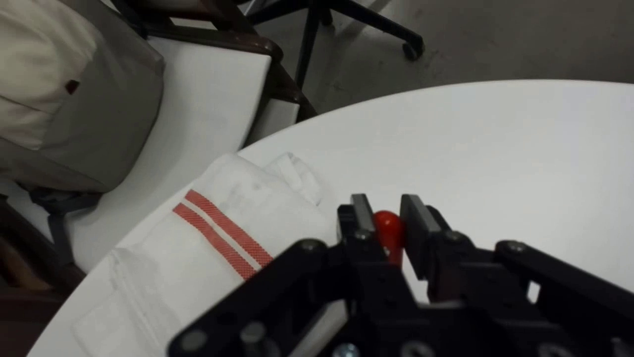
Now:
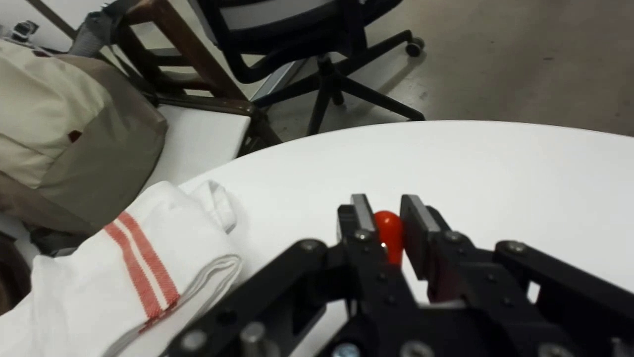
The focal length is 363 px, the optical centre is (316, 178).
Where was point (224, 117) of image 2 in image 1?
[236, 56]
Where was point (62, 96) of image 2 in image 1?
[45, 37]
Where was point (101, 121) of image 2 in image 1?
[96, 65]
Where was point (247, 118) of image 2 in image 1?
[268, 57]
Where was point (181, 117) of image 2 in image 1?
[179, 54]
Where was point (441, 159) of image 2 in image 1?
[542, 124]
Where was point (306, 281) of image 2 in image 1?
on the gripper
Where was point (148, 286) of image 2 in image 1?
hidden
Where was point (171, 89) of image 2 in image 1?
[159, 18]
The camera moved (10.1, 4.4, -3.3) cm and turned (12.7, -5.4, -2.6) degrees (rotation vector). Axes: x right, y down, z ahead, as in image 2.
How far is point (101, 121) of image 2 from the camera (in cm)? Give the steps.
Same point in image 1: (96, 65)
Lens distortion: small
Without the rotation = (96, 65) rotated by (-12.7, 5.4, 2.6) degrees = (152, 144)
Parallax in x = 152 - 101 = 51 px
Pixels from centre = 152 - 316 = -164 px
Depth = (focal length * move right - pixels from centre * move ahead) / parallax = (363 * 10.1 - (-164) * (-3.3)) / 51 = (3666.3 - 541.2) / 51 = 3125.1 / 51 = 61.3 cm
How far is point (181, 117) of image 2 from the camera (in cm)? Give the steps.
Same point in image 1: (179, 54)
Lens distortion: small
Without the rotation = (179, 54) rotated by (-12.7, 5.4, 2.6) degrees = (226, 136)
Parallax in x = 226 - 181 = 45 px
Pixels from centre = 226 - 316 = -90 px
Depth = (focal length * move right - pixels from centre * move ahead) / parallax = (363 * 10.1 - (-90) * (-3.3)) / 45 = (3666.3 - 297) / 45 = 3369.3 / 45 = 74.9 cm
